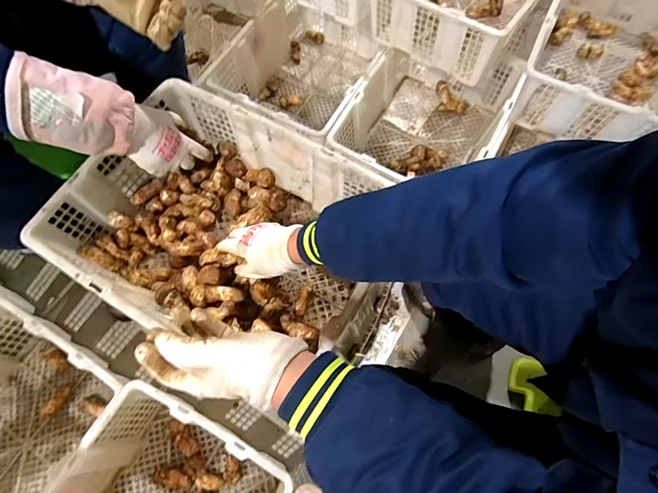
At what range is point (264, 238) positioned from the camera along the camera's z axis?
21.10 inches

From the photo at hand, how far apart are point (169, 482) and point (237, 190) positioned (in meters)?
0.609

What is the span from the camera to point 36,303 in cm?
89.8

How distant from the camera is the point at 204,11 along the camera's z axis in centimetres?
128.6

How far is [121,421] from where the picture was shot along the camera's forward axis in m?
0.707

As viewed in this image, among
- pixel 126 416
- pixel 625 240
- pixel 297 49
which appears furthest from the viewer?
pixel 297 49

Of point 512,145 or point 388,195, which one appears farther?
point 512,145

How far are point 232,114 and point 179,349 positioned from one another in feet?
1.394

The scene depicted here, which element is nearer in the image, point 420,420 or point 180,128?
point 420,420

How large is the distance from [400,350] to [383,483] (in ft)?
1.969

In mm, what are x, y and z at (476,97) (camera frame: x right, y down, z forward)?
(440, -442, 1098)

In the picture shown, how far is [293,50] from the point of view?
1.176 m

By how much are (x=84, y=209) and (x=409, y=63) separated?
0.973 metres

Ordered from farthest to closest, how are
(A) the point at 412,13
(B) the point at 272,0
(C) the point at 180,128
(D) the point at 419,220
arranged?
(B) the point at 272,0 → (A) the point at 412,13 → (C) the point at 180,128 → (D) the point at 419,220

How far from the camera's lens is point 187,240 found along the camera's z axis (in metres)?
0.679

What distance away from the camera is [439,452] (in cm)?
28.8

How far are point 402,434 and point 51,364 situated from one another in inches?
35.29

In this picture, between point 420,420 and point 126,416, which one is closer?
point 420,420

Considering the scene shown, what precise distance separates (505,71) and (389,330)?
30.12 inches

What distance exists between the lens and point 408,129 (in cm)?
108.9

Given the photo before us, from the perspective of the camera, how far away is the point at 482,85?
41.81 inches

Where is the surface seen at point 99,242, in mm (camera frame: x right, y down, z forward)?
(-387, -6, 642)

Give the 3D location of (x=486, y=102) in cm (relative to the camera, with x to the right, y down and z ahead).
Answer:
(46.9, -42.8, 109.8)
